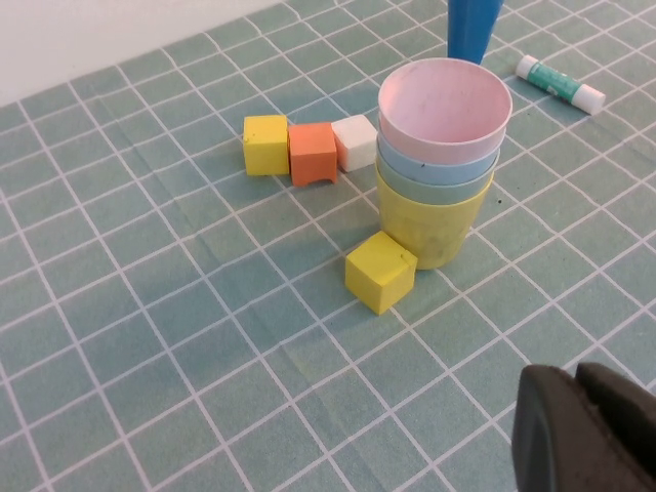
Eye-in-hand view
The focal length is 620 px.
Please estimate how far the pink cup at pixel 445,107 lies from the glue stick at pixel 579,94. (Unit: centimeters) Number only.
23.1
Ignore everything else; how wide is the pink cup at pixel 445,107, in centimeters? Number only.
7.5
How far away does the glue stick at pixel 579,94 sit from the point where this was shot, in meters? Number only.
0.573
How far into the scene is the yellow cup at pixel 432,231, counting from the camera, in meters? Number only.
0.414
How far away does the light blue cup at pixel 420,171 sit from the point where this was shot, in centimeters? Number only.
37.3
